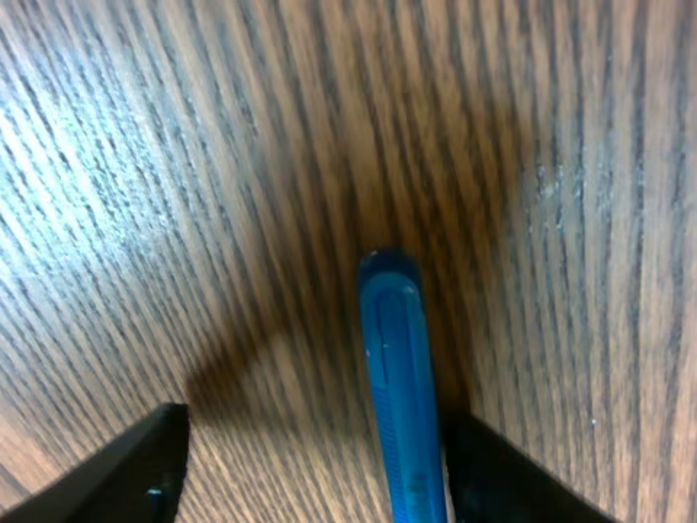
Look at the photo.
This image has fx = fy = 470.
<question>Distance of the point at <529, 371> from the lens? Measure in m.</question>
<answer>0.088 m</answer>
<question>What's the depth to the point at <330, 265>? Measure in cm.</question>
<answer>7.9 cm</answer>
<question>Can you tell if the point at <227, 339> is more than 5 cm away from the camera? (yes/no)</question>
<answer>yes</answer>
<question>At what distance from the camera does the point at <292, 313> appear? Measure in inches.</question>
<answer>3.3 in</answer>
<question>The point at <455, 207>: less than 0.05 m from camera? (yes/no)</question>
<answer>no</answer>
